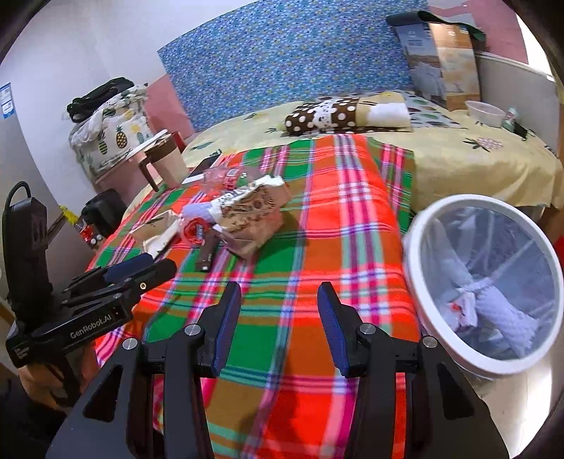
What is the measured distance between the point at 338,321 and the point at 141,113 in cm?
150.5

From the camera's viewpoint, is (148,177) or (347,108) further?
(347,108)

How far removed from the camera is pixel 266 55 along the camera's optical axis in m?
1.045

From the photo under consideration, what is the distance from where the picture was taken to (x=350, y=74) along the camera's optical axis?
1042 mm

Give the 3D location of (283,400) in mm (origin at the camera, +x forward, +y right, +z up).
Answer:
(127, 6, -123)

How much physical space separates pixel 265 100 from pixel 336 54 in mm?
581

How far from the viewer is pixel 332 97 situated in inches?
44.37

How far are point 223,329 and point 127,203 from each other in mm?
1408

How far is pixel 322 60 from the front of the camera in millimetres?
1015

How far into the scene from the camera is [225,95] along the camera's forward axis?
1274 millimetres

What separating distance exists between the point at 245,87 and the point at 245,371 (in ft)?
5.084

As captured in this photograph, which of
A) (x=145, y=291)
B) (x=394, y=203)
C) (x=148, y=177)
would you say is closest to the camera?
(x=145, y=291)

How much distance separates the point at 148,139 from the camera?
1.064m

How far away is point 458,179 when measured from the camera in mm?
423

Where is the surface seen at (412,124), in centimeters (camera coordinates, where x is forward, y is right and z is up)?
(62.4, 51.4, 41.3)

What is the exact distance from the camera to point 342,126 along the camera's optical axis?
680 mm

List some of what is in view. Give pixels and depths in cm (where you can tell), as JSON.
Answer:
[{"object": "white bin", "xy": [420, 300], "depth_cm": 15.2}, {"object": "crumpled brown bag", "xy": [254, 212], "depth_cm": 22.1}, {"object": "red cup lid", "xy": [194, 230], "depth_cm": 30.7}, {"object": "white foam net", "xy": [501, 311]}]

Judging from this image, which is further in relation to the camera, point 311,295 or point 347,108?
point 347,108
